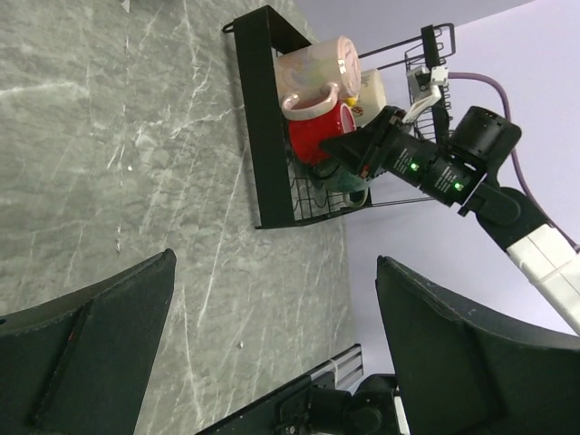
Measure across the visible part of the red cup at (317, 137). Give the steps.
Actual size ≈ 10.7 cm
Endpoints: (292, 146), (354, 124)
Size in pixels = √((354 − 292)² + (146 − 124)²) = 66 px
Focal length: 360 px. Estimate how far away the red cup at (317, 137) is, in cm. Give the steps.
Distance = focal length × actual size ÷ size in pixels = 360 × 10.7 ÷ 66 = 58.4 cm
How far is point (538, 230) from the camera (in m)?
0.40
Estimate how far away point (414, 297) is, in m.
0.10
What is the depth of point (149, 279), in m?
0.12
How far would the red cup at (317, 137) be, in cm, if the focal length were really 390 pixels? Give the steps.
Distance = focal length × actual size ÷ size in pixels = 390 × 10.7 ÷ 66 = 63.2 cm
